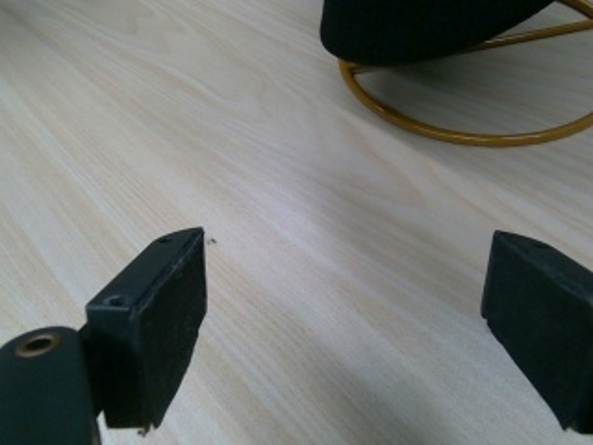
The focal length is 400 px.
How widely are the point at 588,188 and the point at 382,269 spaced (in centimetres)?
9.8

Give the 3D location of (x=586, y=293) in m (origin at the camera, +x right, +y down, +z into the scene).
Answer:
(0.049, 0.012, 0.066)

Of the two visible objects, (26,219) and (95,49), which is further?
(95,49)

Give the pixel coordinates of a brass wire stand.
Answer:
[506,102]

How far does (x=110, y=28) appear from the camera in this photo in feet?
0.968

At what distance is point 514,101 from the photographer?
0.204 metres

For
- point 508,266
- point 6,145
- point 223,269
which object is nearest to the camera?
point 508,266

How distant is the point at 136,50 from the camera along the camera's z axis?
10.78 inches

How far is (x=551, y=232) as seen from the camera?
16.0cm

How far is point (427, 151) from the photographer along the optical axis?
193 mm

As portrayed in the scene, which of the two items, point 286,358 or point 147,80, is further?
point 147,80

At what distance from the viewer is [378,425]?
0.130 meters

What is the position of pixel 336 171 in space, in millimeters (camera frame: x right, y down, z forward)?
(19, -24, 192)

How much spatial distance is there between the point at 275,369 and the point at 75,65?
0.247m

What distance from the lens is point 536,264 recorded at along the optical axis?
0.078 m

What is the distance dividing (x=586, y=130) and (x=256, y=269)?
0.169 m

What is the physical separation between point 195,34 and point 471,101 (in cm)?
18.6

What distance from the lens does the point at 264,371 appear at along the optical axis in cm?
14.4
